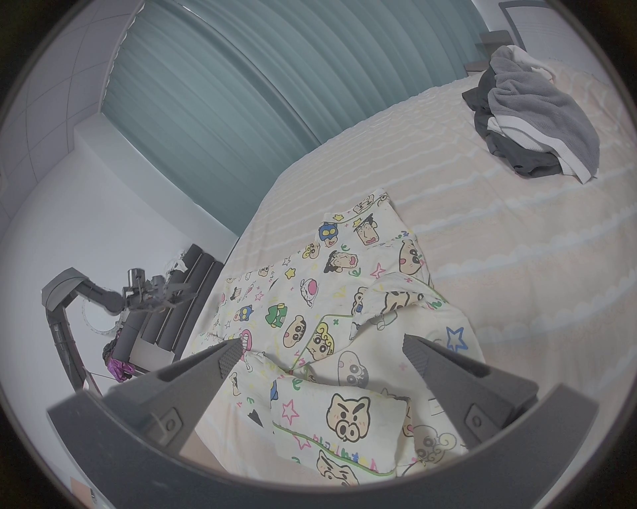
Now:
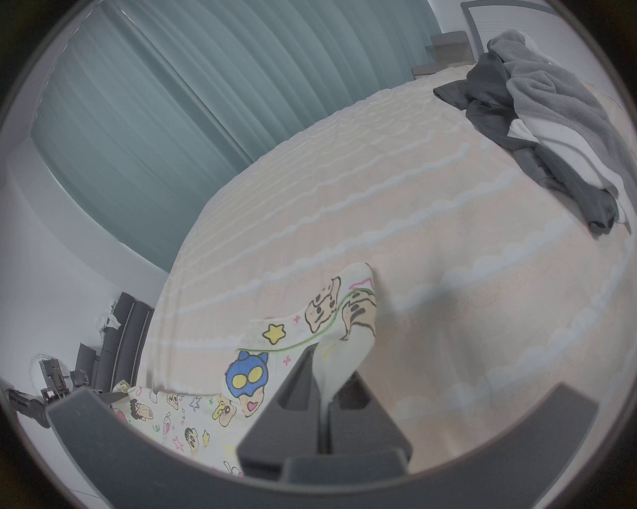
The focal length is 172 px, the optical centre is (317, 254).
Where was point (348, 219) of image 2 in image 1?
[384, 175]
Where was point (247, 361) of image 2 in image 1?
[327, 226]
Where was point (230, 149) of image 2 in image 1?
[302, 132]
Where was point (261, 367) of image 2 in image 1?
[334, 228]
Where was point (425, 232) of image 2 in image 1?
[417, 178]
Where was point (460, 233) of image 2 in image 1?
[432, 177]
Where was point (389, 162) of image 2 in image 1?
[413, 147]
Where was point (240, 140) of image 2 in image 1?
[311, 125]
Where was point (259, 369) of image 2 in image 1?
[333, 229]
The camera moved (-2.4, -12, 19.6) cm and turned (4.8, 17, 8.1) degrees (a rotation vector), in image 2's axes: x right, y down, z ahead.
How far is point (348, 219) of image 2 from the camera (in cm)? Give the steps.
Same point in image 1: (384, 175)
Lens distortion: too large to triangulate
Depth by eye ≈ 20.8 cm
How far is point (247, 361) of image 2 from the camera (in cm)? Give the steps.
Same point in image 1: (327, 226)
Lens distortion: too large to triangulate
Depth by eye ≈ 13.6 cm
